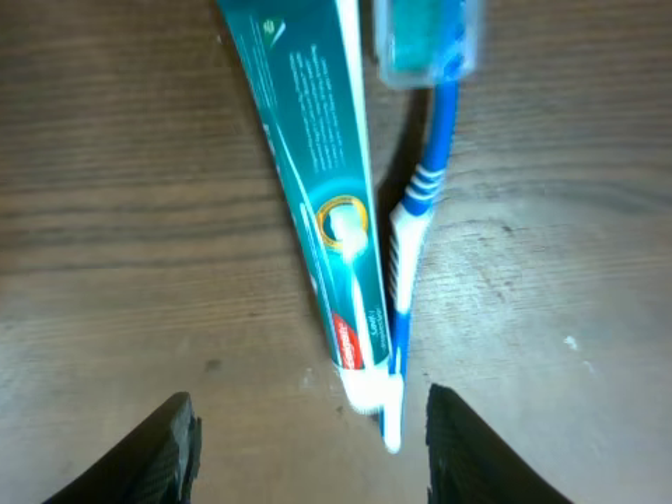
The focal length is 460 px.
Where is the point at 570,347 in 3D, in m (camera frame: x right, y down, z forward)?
(0.096, 0.040, 0.196)

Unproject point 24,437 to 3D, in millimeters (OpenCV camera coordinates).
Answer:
(-130, 78, 177)

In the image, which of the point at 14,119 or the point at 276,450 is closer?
the point at 14,119

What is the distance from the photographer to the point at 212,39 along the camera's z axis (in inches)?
4.39

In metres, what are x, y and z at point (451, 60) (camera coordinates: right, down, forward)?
(0.027, -0.045, 0.110)

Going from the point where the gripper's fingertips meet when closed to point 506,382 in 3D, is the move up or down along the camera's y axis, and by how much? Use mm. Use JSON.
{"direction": "down", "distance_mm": 22}

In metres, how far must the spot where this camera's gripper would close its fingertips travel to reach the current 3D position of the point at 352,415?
0.112

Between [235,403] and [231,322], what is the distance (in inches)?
1.73

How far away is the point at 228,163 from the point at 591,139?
0.110m

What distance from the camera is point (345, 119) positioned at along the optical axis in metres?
0.114

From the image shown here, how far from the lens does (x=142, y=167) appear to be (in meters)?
0.126

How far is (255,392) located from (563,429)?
0.152 metres

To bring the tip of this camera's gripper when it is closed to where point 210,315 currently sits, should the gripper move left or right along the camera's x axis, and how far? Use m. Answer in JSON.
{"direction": "left", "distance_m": 0.036}

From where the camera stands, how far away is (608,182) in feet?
0.507

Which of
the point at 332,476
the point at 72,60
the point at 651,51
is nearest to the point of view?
the point at 72,60

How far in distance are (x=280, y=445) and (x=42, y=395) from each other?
10.1 cm

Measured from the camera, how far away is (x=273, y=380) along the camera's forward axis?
7.08 inches

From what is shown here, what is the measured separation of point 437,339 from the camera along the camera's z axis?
18.2 cm

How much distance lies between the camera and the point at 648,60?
0.135 m

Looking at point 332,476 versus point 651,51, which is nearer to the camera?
point 651,51

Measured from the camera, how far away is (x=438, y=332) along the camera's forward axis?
18.0cm

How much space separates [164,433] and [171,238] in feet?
0.251

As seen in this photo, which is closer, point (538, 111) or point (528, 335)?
point (538, 111)

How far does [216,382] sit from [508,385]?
0.125 meters

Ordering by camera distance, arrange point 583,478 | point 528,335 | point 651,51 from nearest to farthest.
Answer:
1. point 651,51
2. point 528,335
3. point 583,478

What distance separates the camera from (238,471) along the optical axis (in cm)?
20.9

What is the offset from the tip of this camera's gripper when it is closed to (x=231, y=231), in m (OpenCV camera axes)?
(-0.024, -0.041, 0.047)
